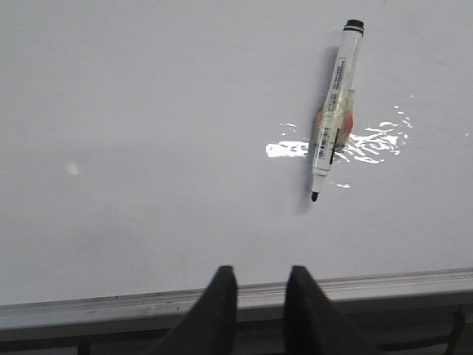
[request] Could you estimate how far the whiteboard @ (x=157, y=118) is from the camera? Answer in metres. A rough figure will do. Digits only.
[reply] 0.31
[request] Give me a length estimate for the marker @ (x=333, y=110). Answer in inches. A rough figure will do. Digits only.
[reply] 5
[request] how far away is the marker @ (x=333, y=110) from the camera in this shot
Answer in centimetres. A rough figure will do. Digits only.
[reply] 30
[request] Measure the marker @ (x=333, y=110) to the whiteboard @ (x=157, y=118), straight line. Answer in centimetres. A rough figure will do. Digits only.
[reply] 13
